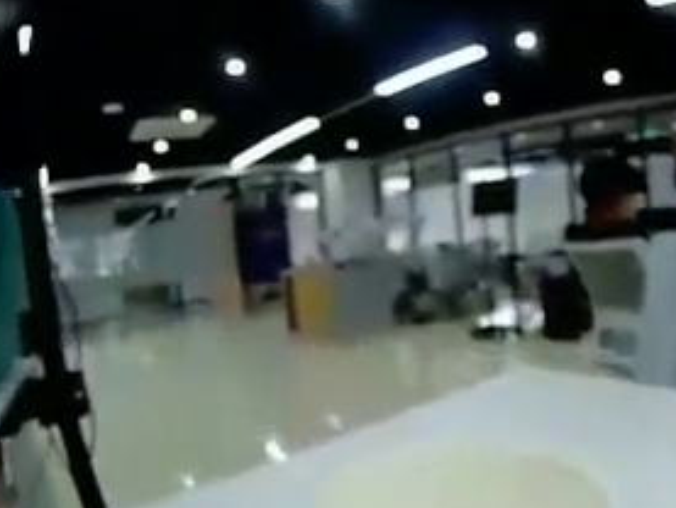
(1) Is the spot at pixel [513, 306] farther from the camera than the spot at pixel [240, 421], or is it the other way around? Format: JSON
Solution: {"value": "spot at pixel [513, 306]"}
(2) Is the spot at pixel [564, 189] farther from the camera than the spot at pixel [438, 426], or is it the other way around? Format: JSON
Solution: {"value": "spot at pixel [564, 189]"}
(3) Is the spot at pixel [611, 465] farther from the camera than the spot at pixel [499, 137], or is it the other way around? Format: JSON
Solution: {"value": "spot at pixel [499, 137]"}
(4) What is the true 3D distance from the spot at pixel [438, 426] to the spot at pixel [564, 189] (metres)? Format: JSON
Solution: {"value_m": 5.25}
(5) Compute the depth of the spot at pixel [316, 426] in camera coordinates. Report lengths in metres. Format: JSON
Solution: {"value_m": 2.90}
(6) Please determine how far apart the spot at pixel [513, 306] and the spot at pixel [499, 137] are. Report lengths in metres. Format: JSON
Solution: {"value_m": 1.93}
